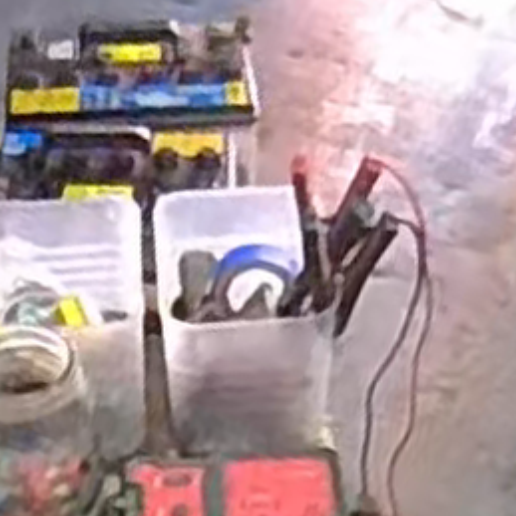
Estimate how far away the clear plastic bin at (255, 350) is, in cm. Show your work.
Edges: (225, 190), (262, 454)
Real span ≈ 13.9 cm
Span in pixels = √((262 − 225)² + (454 − 190)²) = 267 px
Focal length ≈ 1440 px
Depth = focal length × real span ÷ span in pixels = 1440 × 13.9 ÷ 267 = 75.0 cm
